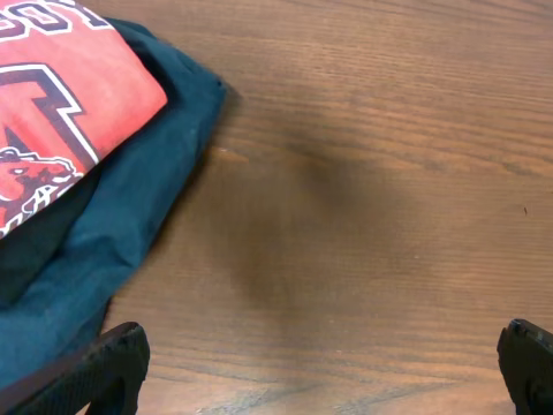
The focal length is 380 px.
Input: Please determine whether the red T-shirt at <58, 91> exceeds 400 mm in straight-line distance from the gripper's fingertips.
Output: No.
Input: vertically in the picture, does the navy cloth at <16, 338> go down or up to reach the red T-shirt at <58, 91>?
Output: Up.
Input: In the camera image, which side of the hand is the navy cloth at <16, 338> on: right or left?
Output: Left.
